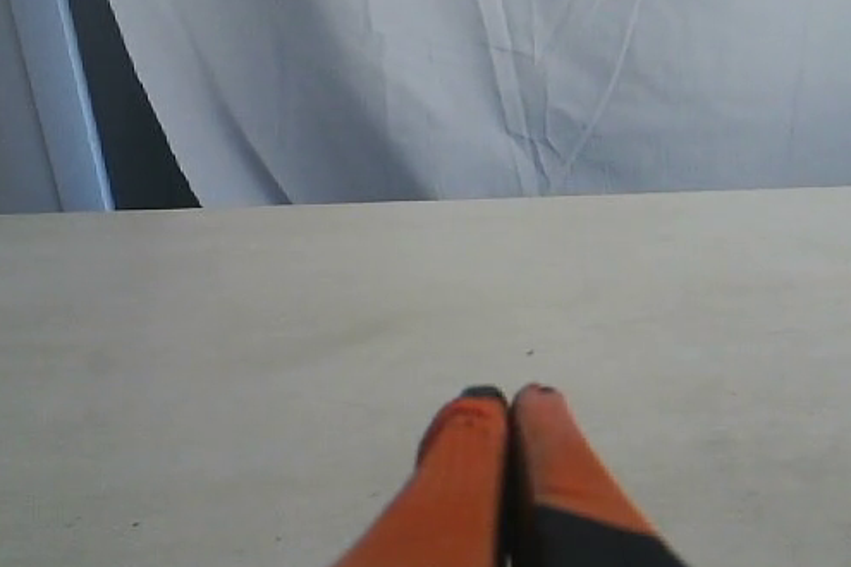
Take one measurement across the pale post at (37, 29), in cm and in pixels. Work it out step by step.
Actual span: about 5.3 cm
Endpoints: (18, 34), (73, 20)
Span in the image = sqrt((73 - 18)^2 + (34 - 20)^2) = 57 px
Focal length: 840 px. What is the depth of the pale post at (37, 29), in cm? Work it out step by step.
Distance from the camera = focal length * actual span / span in the image = 840 * 5.3 / 57 = 78.1 cm
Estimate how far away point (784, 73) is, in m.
0.806
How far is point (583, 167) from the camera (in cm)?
85.3
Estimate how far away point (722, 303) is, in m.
0.550
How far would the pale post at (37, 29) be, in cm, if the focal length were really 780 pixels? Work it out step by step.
Distance from the camera = focal length * actual span / span in the image = 780 * 5.3 / 57 = 72.5 cm
